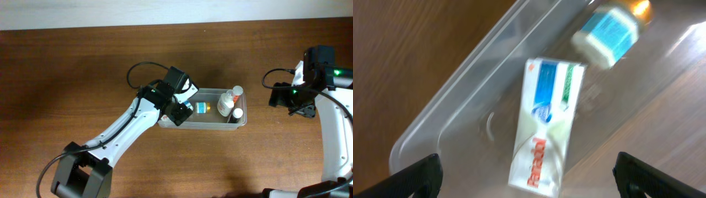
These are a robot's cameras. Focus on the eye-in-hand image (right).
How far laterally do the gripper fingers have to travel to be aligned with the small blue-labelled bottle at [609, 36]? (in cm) 6.3 centimetres to the right.
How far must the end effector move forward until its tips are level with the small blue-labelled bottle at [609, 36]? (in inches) About 3.0 inches.
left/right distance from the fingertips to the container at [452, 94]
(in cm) 9.1 centimetres to the left.
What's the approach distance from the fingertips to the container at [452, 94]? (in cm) About 12.0 centimetres.
